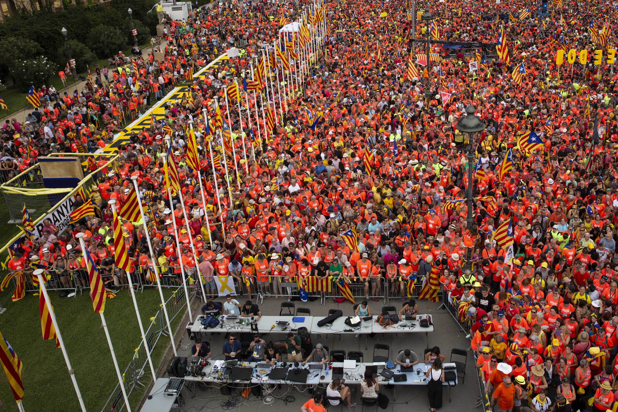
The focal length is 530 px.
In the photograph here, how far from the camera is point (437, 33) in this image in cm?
3972

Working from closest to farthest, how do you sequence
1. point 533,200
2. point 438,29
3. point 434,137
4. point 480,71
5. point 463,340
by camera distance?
point 463,340 → point 533,200 → point 434,137 → point 480,71 → point 438,29

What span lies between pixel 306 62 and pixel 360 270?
27.1 m

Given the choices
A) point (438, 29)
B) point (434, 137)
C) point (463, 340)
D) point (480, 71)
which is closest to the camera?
point (463, 340)

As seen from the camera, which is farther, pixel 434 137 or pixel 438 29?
pixel 438 29

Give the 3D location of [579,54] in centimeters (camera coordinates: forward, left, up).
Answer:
(2953, -1519, 847)

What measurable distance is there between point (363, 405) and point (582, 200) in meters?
10.3

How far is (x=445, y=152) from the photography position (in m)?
20.9

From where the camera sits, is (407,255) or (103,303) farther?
(407,255)

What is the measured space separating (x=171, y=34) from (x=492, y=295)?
4911 cm

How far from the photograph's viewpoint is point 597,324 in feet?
38.1

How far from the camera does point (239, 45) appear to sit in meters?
47.9

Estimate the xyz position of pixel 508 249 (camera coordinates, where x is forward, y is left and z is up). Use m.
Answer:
(14.37, -5.43, -1.19)

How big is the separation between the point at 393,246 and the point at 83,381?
901 centimetres

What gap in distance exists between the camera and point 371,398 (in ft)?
38.4

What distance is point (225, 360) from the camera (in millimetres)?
12945

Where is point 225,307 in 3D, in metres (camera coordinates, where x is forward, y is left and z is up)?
(14.33, 2.28, -2.76)

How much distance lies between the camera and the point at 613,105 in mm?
25266

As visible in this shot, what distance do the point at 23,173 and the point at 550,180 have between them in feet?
72.2

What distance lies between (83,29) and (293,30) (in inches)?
1101

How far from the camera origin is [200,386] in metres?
13.0

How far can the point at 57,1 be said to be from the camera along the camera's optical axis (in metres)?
56.5

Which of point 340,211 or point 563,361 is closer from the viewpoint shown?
point 563,361
